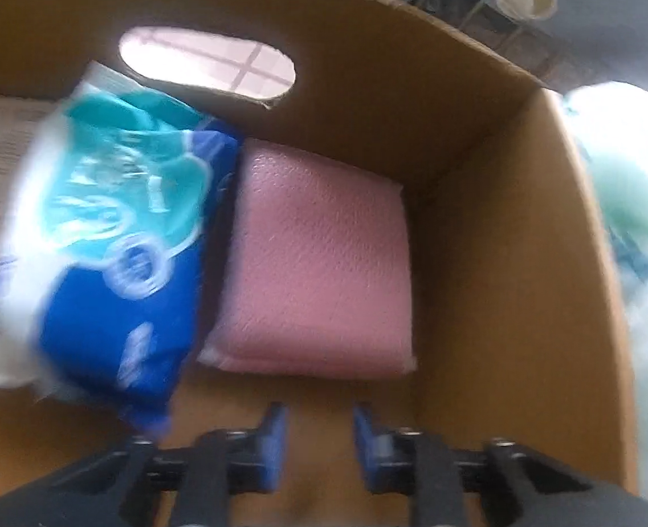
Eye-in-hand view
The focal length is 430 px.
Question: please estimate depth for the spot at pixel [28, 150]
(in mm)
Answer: 152

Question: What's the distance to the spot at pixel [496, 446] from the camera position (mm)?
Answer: 89

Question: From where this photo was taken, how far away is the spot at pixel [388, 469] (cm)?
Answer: 9.2

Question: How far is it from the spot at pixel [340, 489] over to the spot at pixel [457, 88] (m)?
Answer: 0.189

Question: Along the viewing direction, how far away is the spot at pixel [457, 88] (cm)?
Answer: 17.6

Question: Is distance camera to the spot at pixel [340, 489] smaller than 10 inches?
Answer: Yes.

